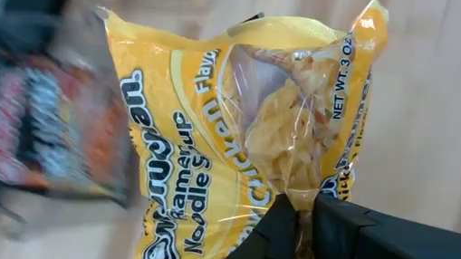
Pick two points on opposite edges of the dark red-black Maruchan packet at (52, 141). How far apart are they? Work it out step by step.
Real size ≈ 12.2 cm
Edges: (48, 194), (60, 65)
Size in the image = √((60 − 48)² + (194 − 65)²) = 130 px
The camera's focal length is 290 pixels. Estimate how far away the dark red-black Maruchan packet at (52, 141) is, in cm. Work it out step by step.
Depth = focal length × real size ÷ size in the image = 290 × 12.2 ÷ 130 = 27.2 cm
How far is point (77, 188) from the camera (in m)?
0.262
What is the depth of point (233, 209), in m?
0.124
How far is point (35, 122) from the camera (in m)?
0.246
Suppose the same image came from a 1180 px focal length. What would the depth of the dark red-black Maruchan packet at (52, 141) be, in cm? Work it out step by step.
Depth = focal length × real size ÷ size in the image = 1180 × 12.2 ÷ 130 = 110.7 cm
